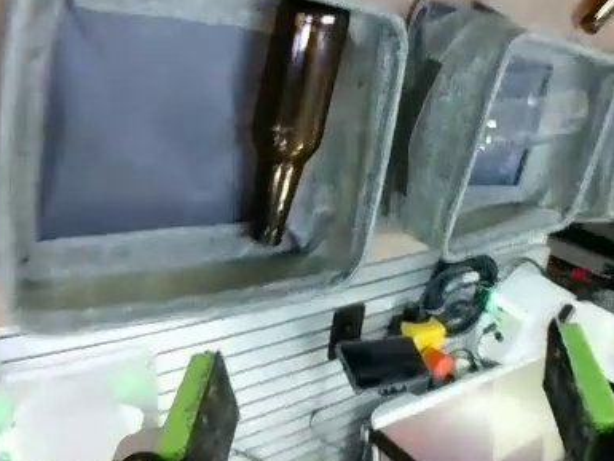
Which is closer to where the photo was taken from, the surface at (291,265) or the surface at (517,168)?
Answer: the surface at (291,265)
How far off is the surface at (233,353) from whoever took this picture?
Answer: roughly 28.5 inches
Tell me how far into the scene the surface at (24,189) sits, measured from the camera.
Answer: roughly 13.9 inches
what depth is the surface at (11,359) at
Answer: roughly 21.3 inches
does the camera sit more than 10 inches from the surface at (34,311)
(Y/N)
Answer: Y
